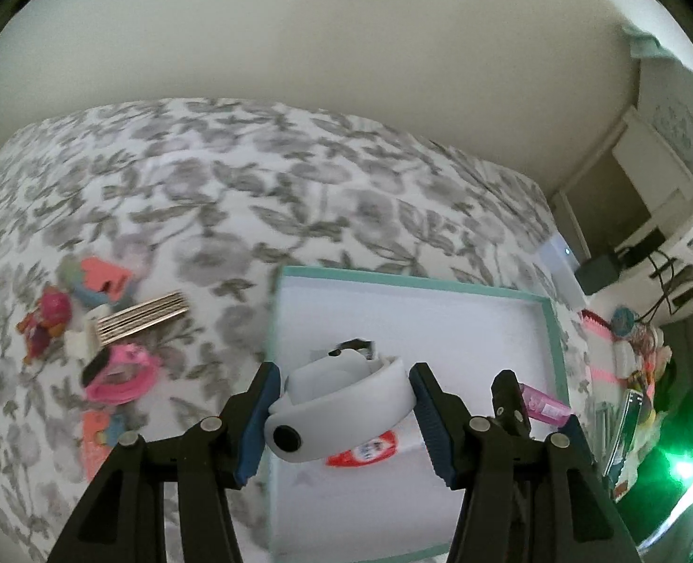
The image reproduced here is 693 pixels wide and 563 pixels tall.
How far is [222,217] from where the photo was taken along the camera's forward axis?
0.262m

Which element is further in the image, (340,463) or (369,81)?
(369,81)

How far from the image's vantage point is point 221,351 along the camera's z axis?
8.18 inches

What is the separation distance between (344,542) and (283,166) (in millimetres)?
375

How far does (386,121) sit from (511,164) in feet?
0.842

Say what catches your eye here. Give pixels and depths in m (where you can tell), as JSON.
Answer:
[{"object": "white wristband", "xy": [339, 410], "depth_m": 0.080}, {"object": "grey floral bedspread", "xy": [249, 184], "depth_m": 0.288}, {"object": "teal-rimmed white tray", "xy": [553, 330], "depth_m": 0.263}, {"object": "pink band", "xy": [122, 377]}]

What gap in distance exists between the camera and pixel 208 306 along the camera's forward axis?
22.2cm

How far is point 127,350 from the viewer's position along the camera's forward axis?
0.152 metres

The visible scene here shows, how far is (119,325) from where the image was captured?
0.161 meters

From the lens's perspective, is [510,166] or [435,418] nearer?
[435,418]

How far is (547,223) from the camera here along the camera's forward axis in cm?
40.2

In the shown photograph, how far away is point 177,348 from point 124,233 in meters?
0.142

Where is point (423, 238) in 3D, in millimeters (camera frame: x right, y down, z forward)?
(83, -47, 306)

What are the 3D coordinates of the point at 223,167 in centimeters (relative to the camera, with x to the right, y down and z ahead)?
(-14.1, -13.3, 29.4)

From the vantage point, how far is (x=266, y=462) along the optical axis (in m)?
0.176

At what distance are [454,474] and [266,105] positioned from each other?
0.469 meters

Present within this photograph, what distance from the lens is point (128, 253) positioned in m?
0.224

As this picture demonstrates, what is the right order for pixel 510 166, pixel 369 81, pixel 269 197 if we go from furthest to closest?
pixel 510 166
pixel 369 81
pixel 269 197
